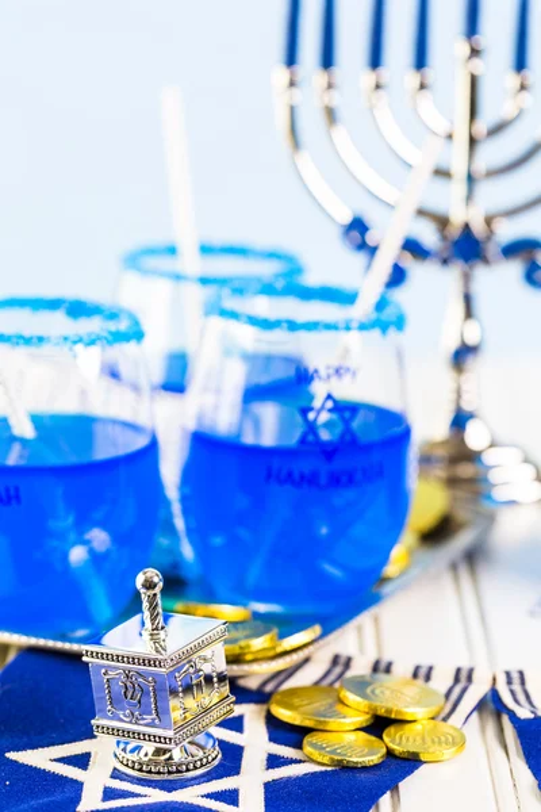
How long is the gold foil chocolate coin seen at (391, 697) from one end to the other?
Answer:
roughly 0.037 m
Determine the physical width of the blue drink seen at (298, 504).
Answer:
roughly 0.089 m
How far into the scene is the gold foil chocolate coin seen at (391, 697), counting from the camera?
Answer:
roughly 0.768 m
